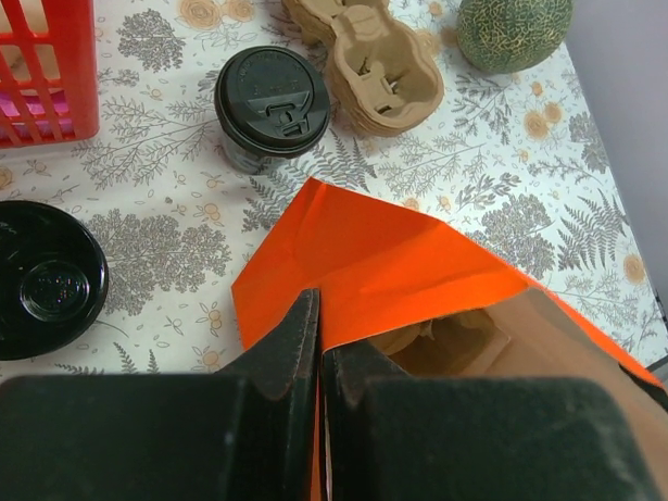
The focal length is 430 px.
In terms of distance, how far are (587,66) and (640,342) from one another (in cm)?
39.8

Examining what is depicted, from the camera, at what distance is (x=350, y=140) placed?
1.482ft

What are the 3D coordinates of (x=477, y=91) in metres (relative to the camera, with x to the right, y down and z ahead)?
(0.178, -0.197, 0.531)

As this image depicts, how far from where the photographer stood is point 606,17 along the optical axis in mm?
596

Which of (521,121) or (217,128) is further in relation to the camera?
(521,121)

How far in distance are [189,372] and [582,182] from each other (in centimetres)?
54.2

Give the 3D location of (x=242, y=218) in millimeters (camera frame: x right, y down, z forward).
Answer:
(-85, -29, 395)

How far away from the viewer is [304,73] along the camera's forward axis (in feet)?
1.077

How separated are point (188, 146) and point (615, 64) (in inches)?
23.29

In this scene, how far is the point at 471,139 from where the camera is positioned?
51.5 cm

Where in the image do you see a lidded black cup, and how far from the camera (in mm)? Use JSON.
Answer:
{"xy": [273, 101], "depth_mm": 315}

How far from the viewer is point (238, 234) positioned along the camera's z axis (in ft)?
1.282

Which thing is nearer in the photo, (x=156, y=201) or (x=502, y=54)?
(x=156, y=201)

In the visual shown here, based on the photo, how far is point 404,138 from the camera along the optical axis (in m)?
0.478

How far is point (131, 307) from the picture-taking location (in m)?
0.347

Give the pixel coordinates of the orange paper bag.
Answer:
(387, 259)

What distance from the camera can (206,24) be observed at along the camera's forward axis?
0.414m

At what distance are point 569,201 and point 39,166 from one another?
0.590 m

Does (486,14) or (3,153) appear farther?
(486,14)
